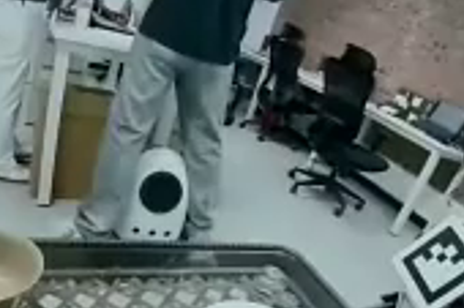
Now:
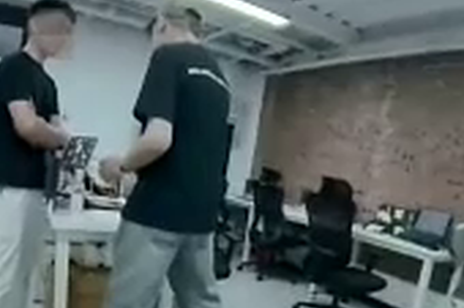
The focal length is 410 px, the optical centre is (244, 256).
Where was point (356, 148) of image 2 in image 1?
[388, 24]
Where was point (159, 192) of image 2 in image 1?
[178, 4]
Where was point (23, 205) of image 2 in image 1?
[29, 16]
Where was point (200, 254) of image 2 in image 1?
[208, 88]
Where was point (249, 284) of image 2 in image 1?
[249, 143]
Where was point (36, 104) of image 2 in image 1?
out of view
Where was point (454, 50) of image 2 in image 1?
out of view
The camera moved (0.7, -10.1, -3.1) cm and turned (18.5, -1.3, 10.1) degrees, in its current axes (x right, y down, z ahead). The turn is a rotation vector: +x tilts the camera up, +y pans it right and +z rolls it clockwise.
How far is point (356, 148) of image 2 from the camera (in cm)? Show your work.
Same point in image 1: (388, 24)
Lens distortion: too large to triangulate
Estimated depth ≈ 435.6 cm
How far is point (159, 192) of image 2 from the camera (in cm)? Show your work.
Same point in image 1: (178, 4)
Lens distortion: too large to triangulate
Estimated depth ≈ 142.3 cm
